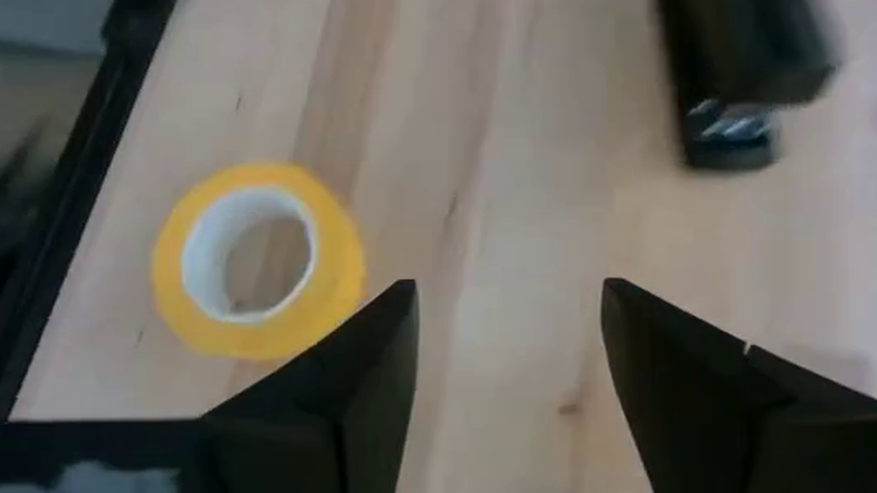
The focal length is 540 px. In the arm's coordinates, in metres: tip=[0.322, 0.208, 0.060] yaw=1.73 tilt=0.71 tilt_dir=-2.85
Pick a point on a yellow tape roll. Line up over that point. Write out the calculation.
Yellow tape roll: at (253, 260)
Going straight down, the gripper lands at: (529, 346)
Error right in the picture ≈ -0.095 m
Error up in the picture ≈ 0.031 m
Picture right, in the arm's axes = (cos(yaw), sin(yaw)) = (cos(1.73), sin(1.73)) = (-0.159, 0.987)
Picture up, in the arm's axes = (-sin(yaw), cos(yaw)) = (-0.987, -0.159)
Move = error right * picture right + error up * picture up = -0.095 * (-0.159, 0.987) + 0.031 * (-0.987, -0.159) = (-0.015, -0.099) m
Target = tip + move = (0.322, 0.208) + (-0.015, -0.099) = (0.307, 0.109) m
Distance to move = sqrt((-0.015)^2 + (-0.099)^2) = 0.100 m
Lined up already (within 0.02 m)? 0.100 >= 0.02, so no
